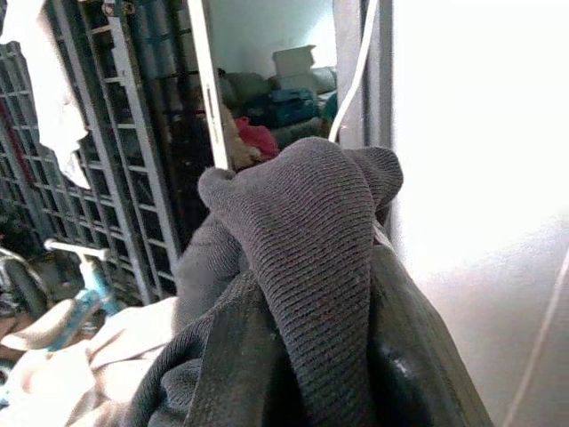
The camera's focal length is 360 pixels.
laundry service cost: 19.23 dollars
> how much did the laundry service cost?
the laundry service cost 19.23 dollars.
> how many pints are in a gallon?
there are 8 pints in a gallon.
> How far into the scene is the surface at <468, 92>, counting from the camera? Roughly is fine.
21 inches
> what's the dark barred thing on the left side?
it looks like a metal gate or grille with a grid of bars.
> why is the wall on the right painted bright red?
it's not red, it's a pale whitish grey.
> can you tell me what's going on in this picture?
a dark ribbed piece of fabric is bunched up close to the camera, with a barred metal grille, a pale wall and a cluttered room behind it.
